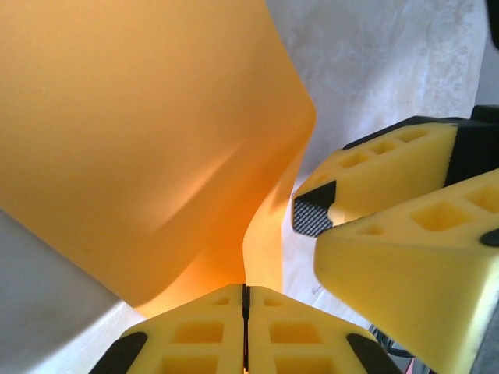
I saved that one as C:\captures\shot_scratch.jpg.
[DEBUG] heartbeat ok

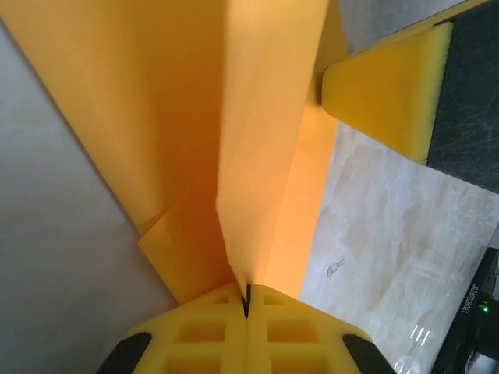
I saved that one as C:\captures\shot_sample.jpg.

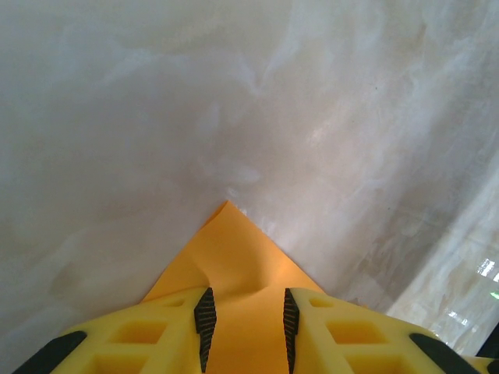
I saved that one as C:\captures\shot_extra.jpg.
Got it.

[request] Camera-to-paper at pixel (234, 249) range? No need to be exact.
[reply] 9 centimeters
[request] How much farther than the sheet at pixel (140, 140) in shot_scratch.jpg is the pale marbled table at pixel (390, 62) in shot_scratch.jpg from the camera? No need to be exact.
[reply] 11 centimeters
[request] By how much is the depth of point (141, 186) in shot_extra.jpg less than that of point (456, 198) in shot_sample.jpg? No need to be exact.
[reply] 18 centimeters
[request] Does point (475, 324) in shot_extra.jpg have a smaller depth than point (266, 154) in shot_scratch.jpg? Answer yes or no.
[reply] no
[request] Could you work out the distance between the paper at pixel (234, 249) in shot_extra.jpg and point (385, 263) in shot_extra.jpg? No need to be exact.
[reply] 9 centimeters
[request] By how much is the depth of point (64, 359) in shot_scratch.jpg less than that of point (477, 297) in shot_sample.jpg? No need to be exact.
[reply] 26 centimeters
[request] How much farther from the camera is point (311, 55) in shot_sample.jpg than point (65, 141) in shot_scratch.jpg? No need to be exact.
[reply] 3 centimeters
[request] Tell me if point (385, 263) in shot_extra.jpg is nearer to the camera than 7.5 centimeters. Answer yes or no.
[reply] no
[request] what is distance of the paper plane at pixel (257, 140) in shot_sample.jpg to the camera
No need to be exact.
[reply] 9 centimeters
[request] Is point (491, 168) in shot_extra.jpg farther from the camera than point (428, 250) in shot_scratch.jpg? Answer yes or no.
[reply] yes
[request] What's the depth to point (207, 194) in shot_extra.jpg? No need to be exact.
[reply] 8 centimeters
